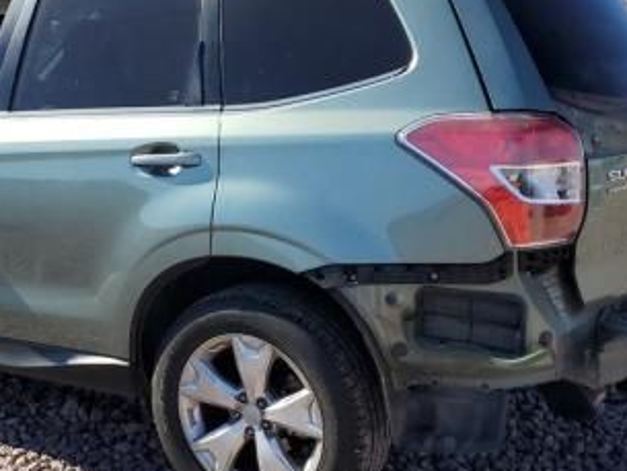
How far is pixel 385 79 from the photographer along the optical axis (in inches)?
119

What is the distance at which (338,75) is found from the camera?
3112 mm

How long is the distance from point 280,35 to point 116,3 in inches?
28.3

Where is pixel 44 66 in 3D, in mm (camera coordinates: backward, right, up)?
(-3658, -992, 625)

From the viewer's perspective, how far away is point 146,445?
3980mm

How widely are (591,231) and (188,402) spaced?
1363 millimetres

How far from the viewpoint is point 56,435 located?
4.03 m

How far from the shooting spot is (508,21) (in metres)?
3.03

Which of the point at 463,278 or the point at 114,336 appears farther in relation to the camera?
the point at 114,336

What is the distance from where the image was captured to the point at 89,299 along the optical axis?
3.46 metres

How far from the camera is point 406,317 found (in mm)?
2968

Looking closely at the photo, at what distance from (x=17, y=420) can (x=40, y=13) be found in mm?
1687

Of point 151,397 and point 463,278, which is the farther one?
point 151,397

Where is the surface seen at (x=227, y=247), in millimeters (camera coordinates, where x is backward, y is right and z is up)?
(-3135, -268, -38)

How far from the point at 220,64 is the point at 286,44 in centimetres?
23

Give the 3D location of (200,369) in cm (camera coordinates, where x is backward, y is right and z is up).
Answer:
(-330, -37, -44)

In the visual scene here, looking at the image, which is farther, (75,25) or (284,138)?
(75,25)

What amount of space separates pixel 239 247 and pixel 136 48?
873 millimetres

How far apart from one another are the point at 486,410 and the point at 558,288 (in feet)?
1.44

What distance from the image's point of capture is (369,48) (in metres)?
3.10

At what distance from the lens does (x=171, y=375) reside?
10.9ft
